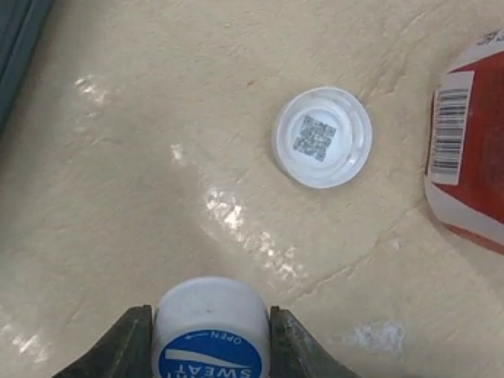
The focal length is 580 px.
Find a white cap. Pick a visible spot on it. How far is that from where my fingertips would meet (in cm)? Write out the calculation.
Where the fingertips would meet: at (212, 321), depth ~ 14.9 cm
White cap: at (325, 126), depth ~ 17.7 cm
Ahead = object depth - fingertip depth = 17.7 - 14.9 = 2.8 cm
Right of the fingertips ~ 3.5 cm
Down from the fingertips ~ -5.7 cm
Distance = sqrt(ahead**2 + right**2 + down**2) = sqrt(2.8**2 + 3.5**2 + (-5.7)**2) = 7.3 cm
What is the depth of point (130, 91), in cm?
17.5
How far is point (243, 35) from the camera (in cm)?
17.7
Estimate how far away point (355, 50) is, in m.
0.183
